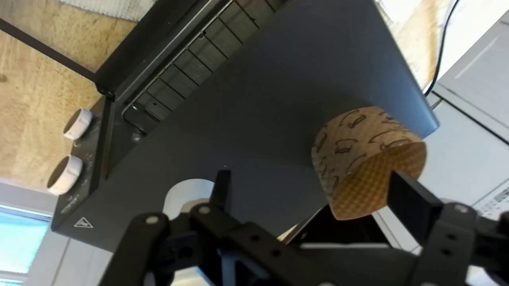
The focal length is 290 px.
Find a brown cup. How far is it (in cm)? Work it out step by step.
Position in the image: (362, 156)
Edge pixels: (318, 178), (421, 138)
Apparent size = sqrt((421 - 318)^2 + (178 - 138)^2) = 110 px
Physical size: about 8.4 cm
Distance = focal length * physical size / apparent size = 290 * 8.4 / 110 = 22.1 cm
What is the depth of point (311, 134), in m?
0.269
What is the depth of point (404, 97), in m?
0.263
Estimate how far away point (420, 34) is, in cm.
45.5
